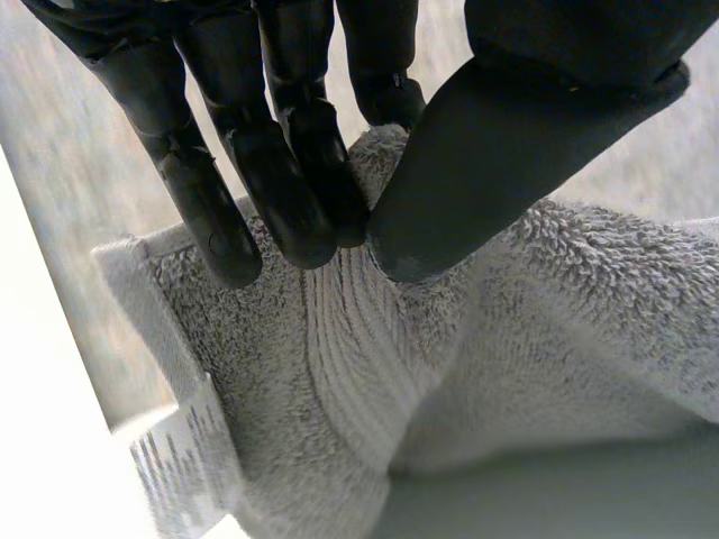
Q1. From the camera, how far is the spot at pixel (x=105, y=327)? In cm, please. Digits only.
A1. 67.4

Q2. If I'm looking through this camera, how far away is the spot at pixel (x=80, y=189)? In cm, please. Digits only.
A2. 65.0

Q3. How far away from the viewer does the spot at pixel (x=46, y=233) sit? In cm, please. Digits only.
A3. 64.8

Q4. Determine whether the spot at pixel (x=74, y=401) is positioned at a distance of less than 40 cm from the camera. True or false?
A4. false

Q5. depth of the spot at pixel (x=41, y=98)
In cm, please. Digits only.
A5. 63.0

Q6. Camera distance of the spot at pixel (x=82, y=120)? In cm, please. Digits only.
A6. 64.1

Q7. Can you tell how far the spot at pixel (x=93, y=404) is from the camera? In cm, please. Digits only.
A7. 65.2

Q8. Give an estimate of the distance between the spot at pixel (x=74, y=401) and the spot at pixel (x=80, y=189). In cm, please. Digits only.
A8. 30.7

